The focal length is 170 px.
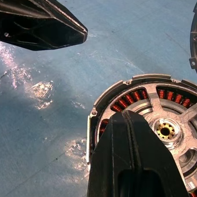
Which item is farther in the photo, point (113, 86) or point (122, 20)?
point (122, 20)

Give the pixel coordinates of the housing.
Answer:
(98, 105)

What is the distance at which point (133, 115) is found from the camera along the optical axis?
9.0cm

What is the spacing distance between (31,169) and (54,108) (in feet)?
0.169

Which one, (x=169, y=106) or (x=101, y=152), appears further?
(x=169, y=106)

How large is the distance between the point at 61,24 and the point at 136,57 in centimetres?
11.2

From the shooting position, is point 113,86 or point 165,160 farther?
point 113,86

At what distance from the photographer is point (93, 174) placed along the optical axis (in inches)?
2.41

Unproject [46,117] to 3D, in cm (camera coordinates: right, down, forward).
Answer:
(-4.4, 1.6, 14.9)

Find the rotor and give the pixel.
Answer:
[176, 132]

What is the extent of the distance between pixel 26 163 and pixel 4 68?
0.340 ft

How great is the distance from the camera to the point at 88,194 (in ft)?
0.184

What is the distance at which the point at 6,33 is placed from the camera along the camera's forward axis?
88 millimetres

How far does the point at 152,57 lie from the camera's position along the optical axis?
182 millimetres

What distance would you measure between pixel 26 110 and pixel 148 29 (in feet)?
0.539

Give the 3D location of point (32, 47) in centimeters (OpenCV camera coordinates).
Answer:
(-3.6, -2.9, 9.6)

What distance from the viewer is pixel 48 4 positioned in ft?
0.273

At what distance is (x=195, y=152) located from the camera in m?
0.099

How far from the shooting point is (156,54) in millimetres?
184
